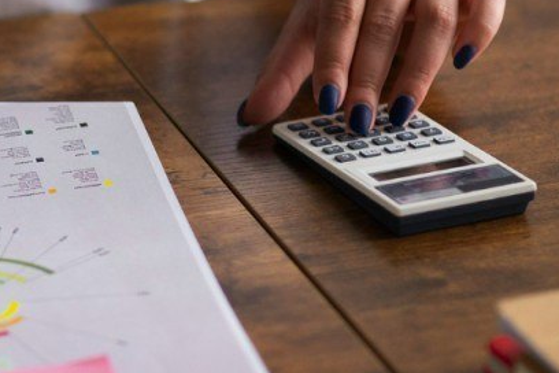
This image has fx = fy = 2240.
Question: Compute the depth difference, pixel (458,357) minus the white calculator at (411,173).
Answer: -13.8 cm

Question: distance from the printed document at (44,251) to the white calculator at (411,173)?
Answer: 18.0 cm

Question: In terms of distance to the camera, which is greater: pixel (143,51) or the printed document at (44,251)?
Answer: pixel (143,51)

